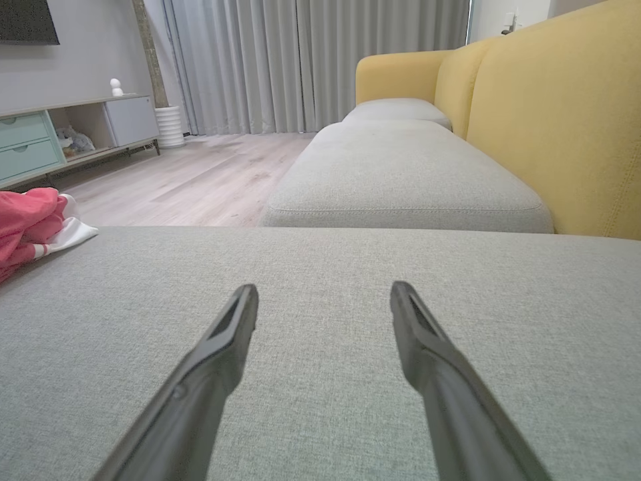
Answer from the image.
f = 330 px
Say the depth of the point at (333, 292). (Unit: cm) Looks like 28.2 cm.
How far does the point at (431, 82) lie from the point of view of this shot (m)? Somewhere near 2.540 m.
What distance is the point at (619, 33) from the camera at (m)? Depth: 0.506 m.
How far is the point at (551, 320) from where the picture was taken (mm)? It's about 243 mm away.
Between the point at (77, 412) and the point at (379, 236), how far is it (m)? About 0.328 m, straight-line.
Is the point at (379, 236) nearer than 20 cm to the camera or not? no
